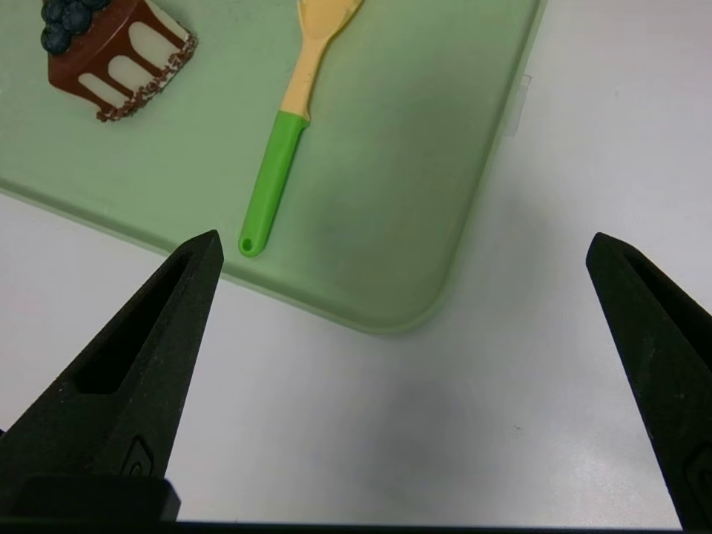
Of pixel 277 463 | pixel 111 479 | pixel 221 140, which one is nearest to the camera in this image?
pixel 111 479

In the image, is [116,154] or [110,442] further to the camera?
[116,154]

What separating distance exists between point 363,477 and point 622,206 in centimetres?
17.4

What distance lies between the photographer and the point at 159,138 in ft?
0.938

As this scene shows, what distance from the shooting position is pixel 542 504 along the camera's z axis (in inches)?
8.20

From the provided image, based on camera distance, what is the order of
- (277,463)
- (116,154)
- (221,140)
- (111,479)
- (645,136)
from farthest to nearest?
(116,154) > (221,140) > (277,463) > (645,136) > (111,479)

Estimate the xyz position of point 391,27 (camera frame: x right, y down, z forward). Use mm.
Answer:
(18, -125, 250)

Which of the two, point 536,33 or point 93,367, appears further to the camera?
point 536,33

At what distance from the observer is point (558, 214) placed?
219 millimetres

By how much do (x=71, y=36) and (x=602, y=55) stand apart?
266 millimetres

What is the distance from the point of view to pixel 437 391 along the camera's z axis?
227 mm

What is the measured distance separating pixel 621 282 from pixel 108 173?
0.955 feet

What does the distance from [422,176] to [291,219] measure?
0.237 ft

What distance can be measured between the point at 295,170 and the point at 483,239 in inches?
4.13

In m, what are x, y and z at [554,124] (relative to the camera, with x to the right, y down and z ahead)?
(0.093, -0.067, 0.223)

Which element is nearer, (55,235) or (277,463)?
(277,463)

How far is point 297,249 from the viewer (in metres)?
0.253

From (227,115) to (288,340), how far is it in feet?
0.433

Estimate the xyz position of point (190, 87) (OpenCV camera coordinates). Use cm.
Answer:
(-9.7, -10.5, 28.3)

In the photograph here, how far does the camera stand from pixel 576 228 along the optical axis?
0.707 ft

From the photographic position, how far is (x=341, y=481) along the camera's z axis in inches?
9.27

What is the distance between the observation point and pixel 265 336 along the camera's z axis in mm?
255

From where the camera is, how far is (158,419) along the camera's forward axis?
8.0 cm
